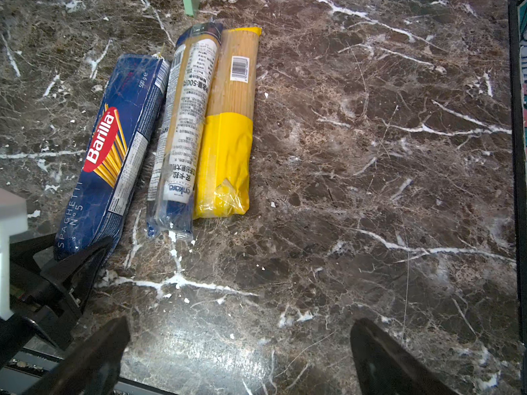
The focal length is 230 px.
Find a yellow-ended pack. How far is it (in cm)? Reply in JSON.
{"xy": [222, 198], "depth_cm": 26.8}
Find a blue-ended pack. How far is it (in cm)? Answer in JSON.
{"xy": [135, 91], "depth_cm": 29.3}
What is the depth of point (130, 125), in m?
0.28
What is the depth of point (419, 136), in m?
0.33
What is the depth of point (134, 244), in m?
0.29
